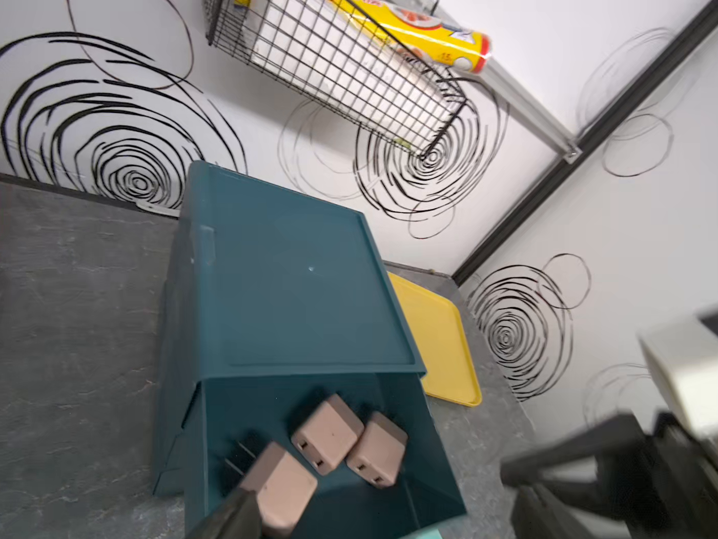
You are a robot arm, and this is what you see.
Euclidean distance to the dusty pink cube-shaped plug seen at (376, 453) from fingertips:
20.3 cm.
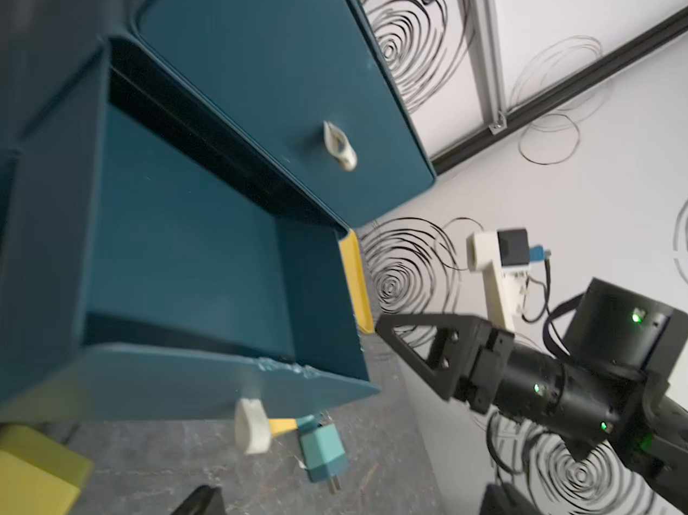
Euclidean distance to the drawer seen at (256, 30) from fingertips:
16.5 cm.
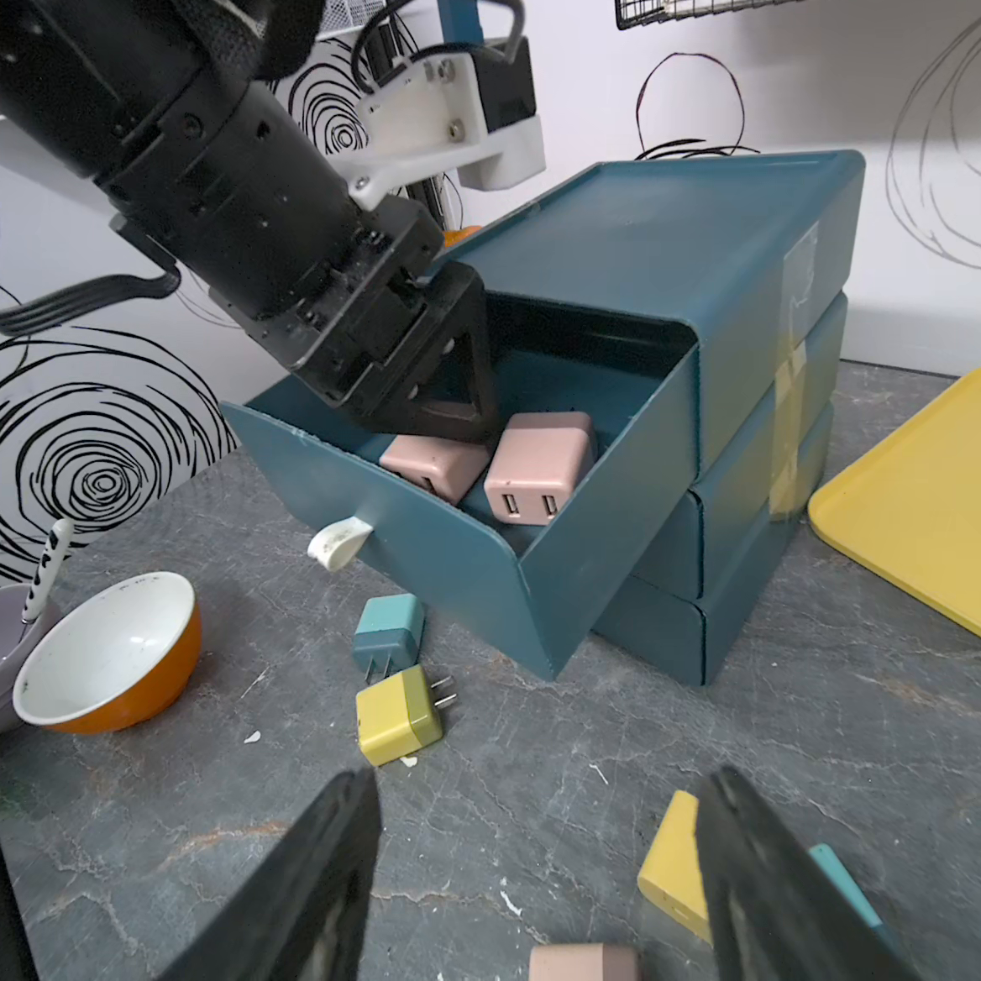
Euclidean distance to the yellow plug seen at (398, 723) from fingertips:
26.8 cm.
